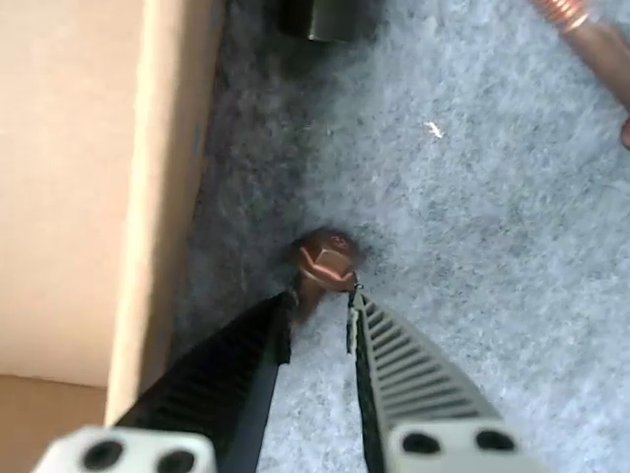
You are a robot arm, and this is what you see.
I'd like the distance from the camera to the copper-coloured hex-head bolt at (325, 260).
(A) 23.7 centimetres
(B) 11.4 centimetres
B

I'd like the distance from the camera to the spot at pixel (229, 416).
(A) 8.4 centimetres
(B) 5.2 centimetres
A

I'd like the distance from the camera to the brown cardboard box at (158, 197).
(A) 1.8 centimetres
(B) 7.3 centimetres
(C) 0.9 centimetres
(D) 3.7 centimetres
B

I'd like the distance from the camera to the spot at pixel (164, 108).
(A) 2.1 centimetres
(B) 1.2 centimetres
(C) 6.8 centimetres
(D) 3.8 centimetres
C

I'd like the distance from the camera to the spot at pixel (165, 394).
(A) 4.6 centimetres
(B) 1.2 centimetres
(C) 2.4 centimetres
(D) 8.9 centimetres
D

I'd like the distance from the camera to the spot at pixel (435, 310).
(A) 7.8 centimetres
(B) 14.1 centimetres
B

